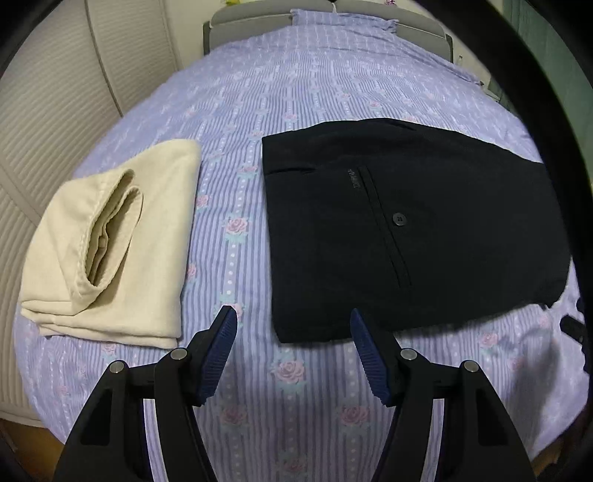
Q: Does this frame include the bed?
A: Yes.
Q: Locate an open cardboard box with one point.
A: The camera can't see the open cardboard box from here.
